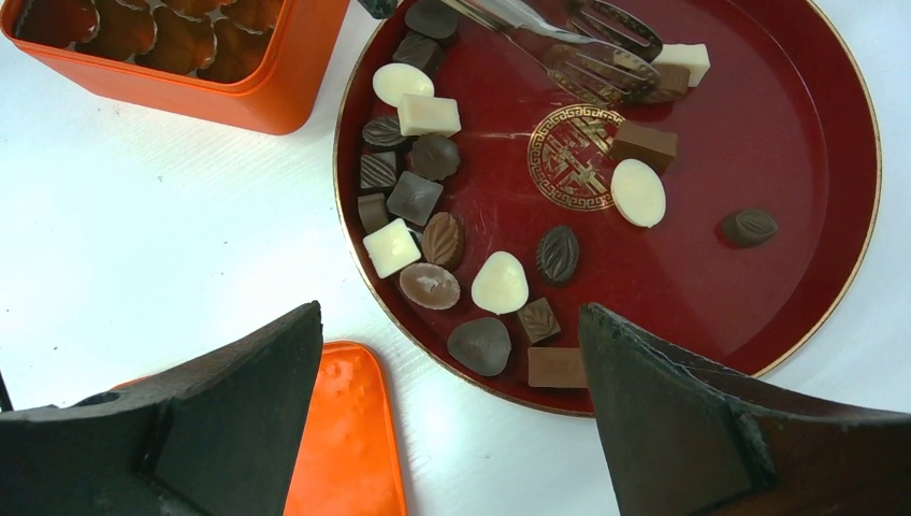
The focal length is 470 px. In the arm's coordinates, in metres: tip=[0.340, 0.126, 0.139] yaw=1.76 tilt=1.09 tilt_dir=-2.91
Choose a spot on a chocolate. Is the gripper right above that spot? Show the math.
Chocolate: at (479, 346)
Spot straight below the gripper: (466, 328)
Error right in the picture ≈ 0.007 m
Error up in the picture ≈ -0.010 m
Picture right, in the arm's axes = (cos(yaw), sin(yaw)) = (cos(1.76), sin(1.76)) = (-0.188, 0.982)
Picture up, in the arm's axes = (-sin(yaw), cos(yaw)) = (-0.982, -0.188)
Move = error right × picture right + error up × picture up = 0.007 × (-0.188, 0.982) + (-0.010) × (-0.982, -0.188) = (0.009, 0.009) m
Target = tip + move = (0.340, 0.126) + (0.009, 0.009) = (0.349, 0.135) m
Distance to move = √(0.009² + 0.009²) = 0.013 m
Lined up (within 0.02 m)? 0.013 < 0.02, so yes
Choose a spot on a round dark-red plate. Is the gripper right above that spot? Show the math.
Round dark-red plate: at (772, 124)
Spot straight below the gripper: (466, 328)
Error right in the picture ≈ 0.185 m
Error up in the picture ≈ 0.120 m
Picture right, in the arm's axes = (cos(yaw), sin(yaw)) = (cos(1.76), sin(1.76)) = (-0.188, 0.982)
Picture up, in the arm's axes = (-sin(yaw), cos(yaw)) = (-0.982, -0.188)
Move = error right × picture right + error up × picture up = 0.185 × (-0.188, 0.982) + 0.120 × (-0.982, -0.188) = (-0.153, 0.159) m
Target = tip + move = (0.340, 0.126) + (-0.153, 0.159) = (0.187, 0.285) m
Distance to move = √((-0.153)² + 0.159²) = 0.221 m
Lined up (within 0.02 m)? 0.221 ≥ 0.02, so no
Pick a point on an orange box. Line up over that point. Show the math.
Orange box: at (263, 104)
Spot straight below the gripper: (466, 328)
Error right in the picture ≈ -0.119 m
Error up in the picture ≈ 0.132 m
Picture right, in the arm's axes = (cos(yaw), sin(yaw)) = (cos(1.76), sin(1.76)) = (-0.188, 0.982)
Picture up, in the arm's axes = (-sin(yaw), cos(yaw)) = (-0.982, -0.188)
Move = error right × picture right + error up × picture up = -0.119 × (-0.188, 0.982) + 0.132 × (-0.982, -0.188) = (-0.107, -0.142) m
Target = tip + move = (0.340, 0.126) + (-0.107, -0.142) = (0.233, -0.016) m
Distance to move = √((-0.107)² + (-0.142)²) = 0.178 m
Lined up already (within 0.02 m)? 0.178 ≥ 0.02, so no
